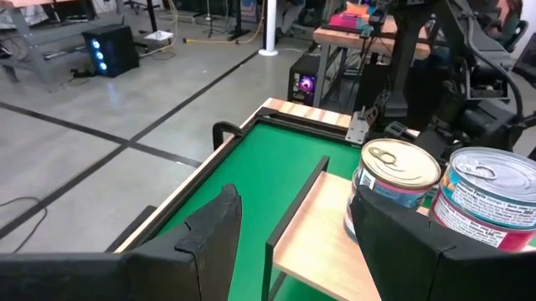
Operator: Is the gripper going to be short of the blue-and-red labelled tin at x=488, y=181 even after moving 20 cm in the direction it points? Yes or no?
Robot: No
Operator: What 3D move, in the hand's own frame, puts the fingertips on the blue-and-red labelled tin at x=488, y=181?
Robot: Move the gripper 18.0 cm right, 4.8 cm down and 11.7 cm forward.
